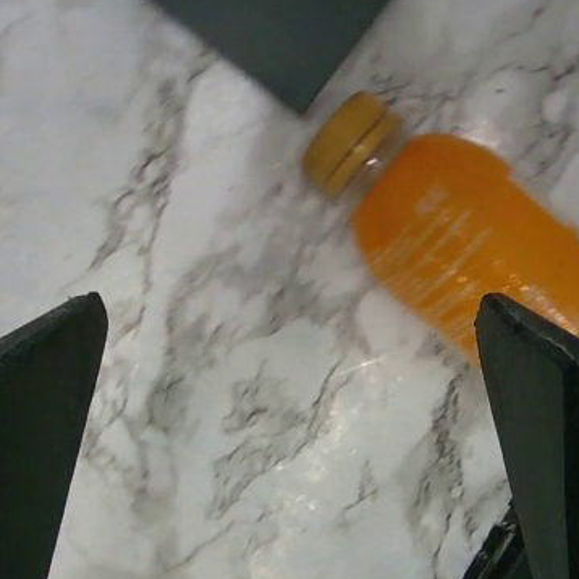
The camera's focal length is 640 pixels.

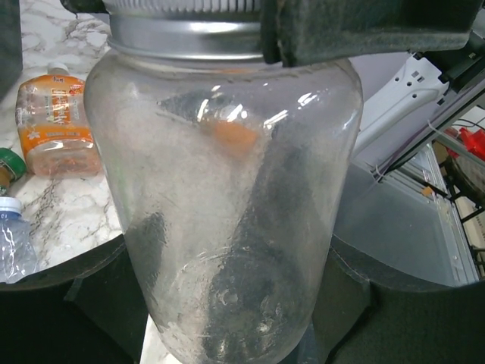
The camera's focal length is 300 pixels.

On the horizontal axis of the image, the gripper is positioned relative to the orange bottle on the right.
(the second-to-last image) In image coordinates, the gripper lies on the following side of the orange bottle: left.
